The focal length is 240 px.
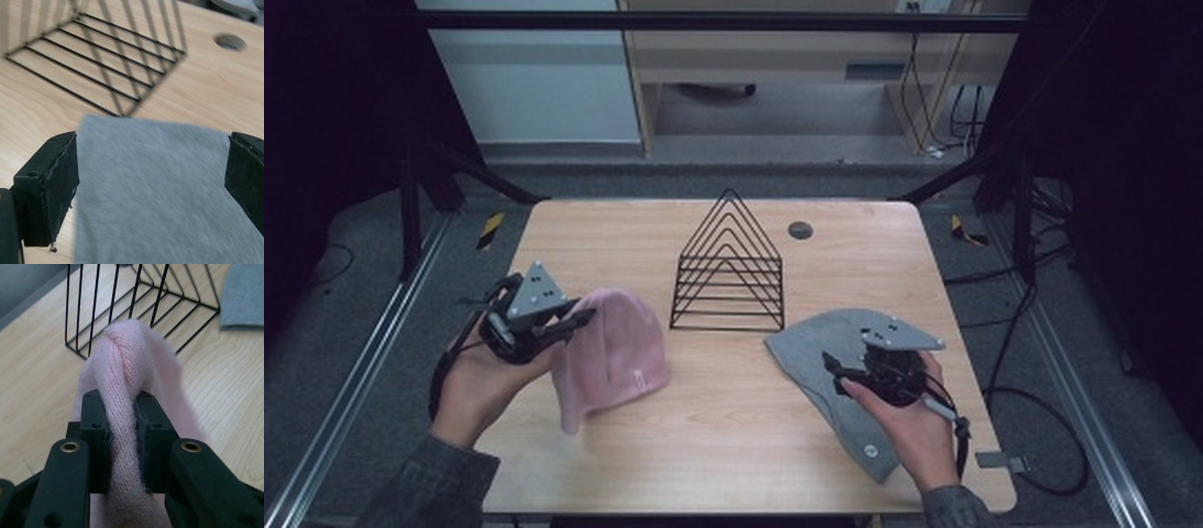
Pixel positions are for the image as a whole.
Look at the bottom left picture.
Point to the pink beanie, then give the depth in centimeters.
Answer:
(129,374), 10.0 centimeters

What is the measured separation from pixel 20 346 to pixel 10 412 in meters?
0.138

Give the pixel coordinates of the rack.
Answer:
(134, 302)

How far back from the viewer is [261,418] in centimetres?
28.8

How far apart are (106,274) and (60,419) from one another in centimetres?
32.5

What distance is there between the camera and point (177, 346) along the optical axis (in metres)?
0.358

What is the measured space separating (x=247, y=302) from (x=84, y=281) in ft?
0.985

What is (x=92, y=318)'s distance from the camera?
361 millimetres

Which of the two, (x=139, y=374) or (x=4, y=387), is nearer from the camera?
(x=139, y=374)

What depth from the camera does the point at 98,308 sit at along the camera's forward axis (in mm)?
426

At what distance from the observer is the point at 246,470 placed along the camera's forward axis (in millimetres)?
262

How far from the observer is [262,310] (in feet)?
1.199

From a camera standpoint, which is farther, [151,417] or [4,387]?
[4,387]

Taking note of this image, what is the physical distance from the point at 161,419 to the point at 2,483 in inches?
2.11

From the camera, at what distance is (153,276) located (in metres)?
0.451

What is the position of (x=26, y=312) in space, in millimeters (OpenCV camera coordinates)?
(-212, -169, 454)

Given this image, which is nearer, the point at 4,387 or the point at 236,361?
the point at 236,361

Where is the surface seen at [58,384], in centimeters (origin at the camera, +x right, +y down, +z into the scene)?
(-11.1, -1.8, 34.9)

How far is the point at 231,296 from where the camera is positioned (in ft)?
1.271
